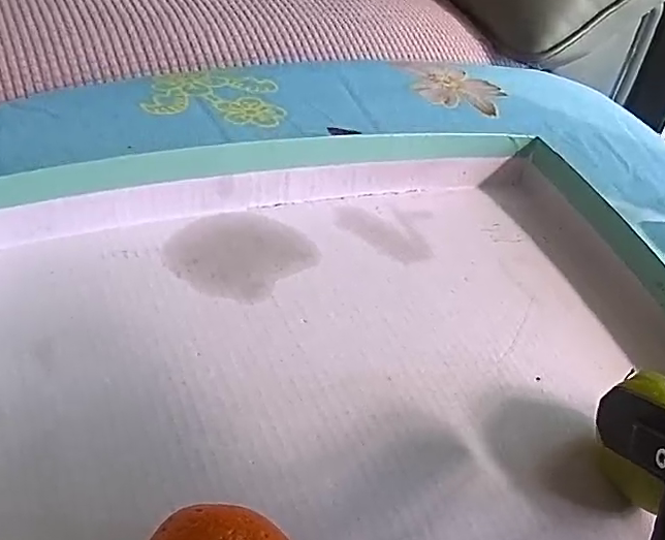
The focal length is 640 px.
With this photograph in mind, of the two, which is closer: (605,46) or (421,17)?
(421,17)

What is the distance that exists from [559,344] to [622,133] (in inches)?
10.58

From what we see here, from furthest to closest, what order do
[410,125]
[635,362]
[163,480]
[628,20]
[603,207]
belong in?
1. [628,20]
2. [410,125]
3. [603,207]
4. [635,362]
5. [163,480]

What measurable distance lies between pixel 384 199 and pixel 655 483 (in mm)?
170

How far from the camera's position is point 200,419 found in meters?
0.184

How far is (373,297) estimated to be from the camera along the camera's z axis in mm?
243

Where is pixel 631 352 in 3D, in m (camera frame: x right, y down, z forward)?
(0.134, 0.030, 0.259)

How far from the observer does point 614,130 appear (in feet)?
1.456

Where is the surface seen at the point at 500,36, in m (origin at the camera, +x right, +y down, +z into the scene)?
(0.167, -0.222, 0.562)

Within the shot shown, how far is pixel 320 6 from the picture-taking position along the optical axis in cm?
48.9

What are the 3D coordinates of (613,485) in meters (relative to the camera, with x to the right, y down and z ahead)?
(0.105, 0.071, 0.203)

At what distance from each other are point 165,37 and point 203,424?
0.315 m

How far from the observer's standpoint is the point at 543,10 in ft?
1.779

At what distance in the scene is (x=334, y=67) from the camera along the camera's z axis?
39.9 centimetres

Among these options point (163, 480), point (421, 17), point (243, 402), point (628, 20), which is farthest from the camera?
point (628, 20)

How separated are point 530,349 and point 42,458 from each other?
18.3 cm

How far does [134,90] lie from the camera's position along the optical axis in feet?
1.088

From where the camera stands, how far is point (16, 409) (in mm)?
171

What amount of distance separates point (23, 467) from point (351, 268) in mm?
145

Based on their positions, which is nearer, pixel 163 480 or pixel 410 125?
pixel 163 480

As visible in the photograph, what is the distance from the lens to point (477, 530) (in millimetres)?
178

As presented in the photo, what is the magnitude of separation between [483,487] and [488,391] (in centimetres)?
4.0
